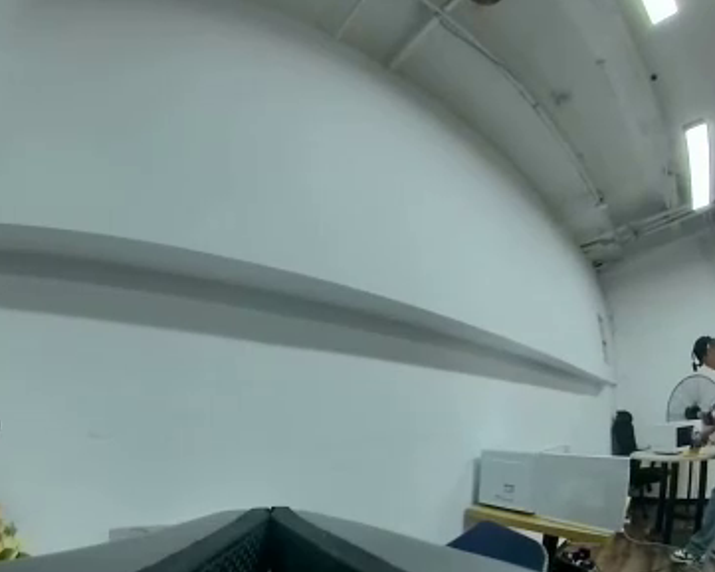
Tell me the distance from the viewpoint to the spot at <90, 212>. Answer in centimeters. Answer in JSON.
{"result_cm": 49.4}

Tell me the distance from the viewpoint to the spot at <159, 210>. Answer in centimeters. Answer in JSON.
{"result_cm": 59.4}

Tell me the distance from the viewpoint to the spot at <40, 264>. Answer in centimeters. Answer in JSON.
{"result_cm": 49.2}

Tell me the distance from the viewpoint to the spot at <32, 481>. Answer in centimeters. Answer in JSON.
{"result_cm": 30.3}

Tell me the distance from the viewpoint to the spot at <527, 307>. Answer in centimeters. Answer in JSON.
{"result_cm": 164.3}

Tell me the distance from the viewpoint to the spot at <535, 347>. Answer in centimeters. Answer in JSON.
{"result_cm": 157.8}

